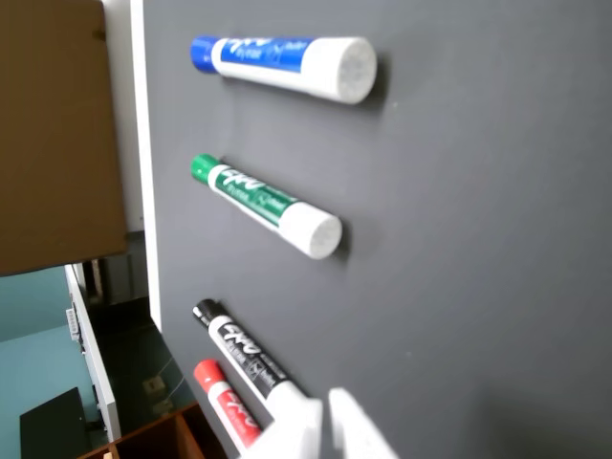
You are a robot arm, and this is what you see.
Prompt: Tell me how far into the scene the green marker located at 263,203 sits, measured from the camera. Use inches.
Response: 5.7 in

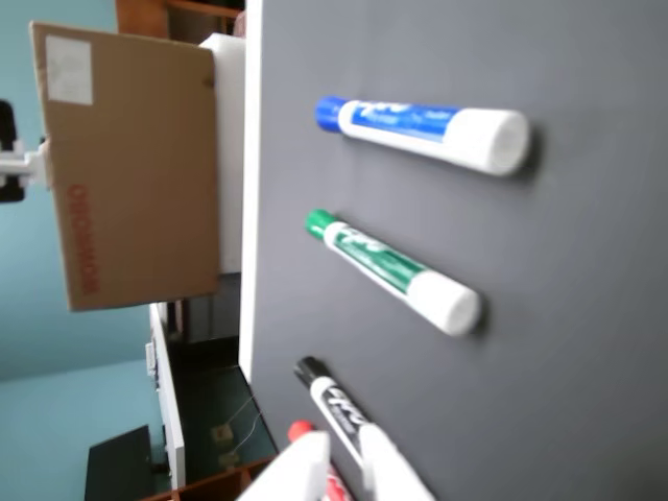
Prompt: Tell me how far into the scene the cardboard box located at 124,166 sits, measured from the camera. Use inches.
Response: 22.1 in

